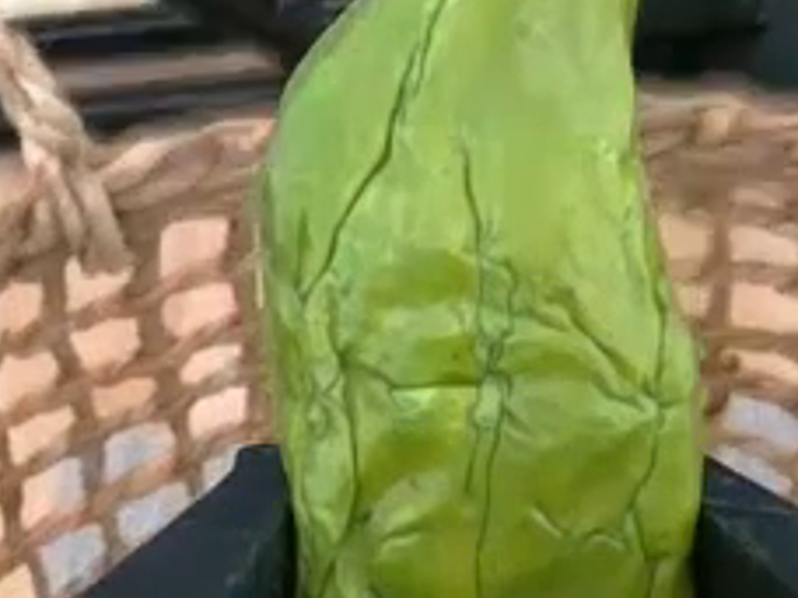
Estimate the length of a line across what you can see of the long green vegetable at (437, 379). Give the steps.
Actual size ≈ 3.4 cm
Endpoints: (275, 381), (699, 376)
Size in pixels = sqrt((699 - 275)^2 + (381 - 376)^2) = 424 px
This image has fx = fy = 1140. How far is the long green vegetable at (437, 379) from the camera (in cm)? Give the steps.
Distance = focal length * actual size / size in pixels = 1140 * 3.4 / 424 = 9.1 cm
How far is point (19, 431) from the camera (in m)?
0.273
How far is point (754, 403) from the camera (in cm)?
31.4
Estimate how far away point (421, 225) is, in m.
0.090
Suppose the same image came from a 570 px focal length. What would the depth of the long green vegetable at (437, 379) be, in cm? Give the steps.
Distance = focal length * actual size / size in pixels = 570 * 3.4 / 424 = 4.6 cm
